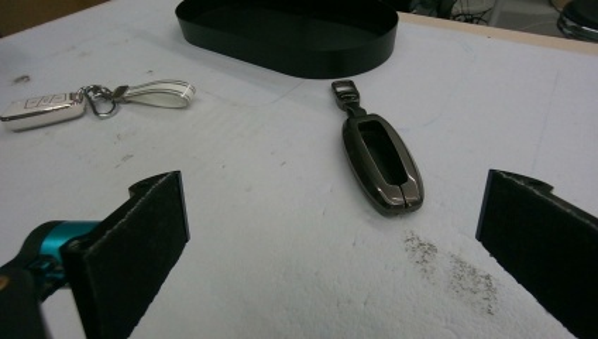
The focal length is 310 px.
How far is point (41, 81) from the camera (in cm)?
34.9
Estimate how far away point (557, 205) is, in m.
0.064
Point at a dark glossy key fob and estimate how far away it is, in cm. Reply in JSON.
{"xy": [382, 164], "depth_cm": 19.6}
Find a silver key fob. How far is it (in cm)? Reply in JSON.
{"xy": [35, 112], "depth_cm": 27.4}
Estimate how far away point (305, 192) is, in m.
0.202
